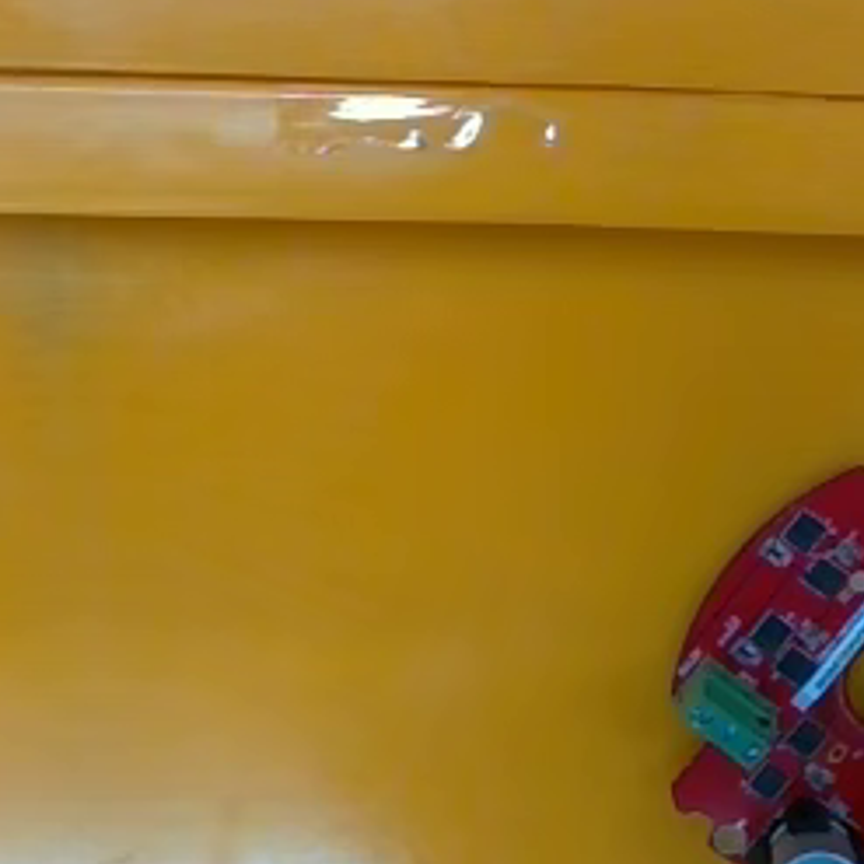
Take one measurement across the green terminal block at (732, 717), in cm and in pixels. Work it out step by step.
Actual span ~ 1.7 cm
Edge pixels: (687, 683), (771, 746)
Span in the image = sqrt((771 - 687)**2 + (746 - 683)**2) = 105 px
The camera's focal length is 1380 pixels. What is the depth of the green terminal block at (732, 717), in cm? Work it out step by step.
Depth = focal length * actual span / span in the image = 1380 * 1.7 / 105 = 22.3 cm
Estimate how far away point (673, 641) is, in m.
0.246
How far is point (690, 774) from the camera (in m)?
0.249
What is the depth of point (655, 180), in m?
0.154
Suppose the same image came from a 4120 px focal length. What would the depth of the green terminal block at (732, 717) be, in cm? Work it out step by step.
Depth = focal length * actual span / span in the image = 4120 * 1.7 / 105 = 66.7 cm
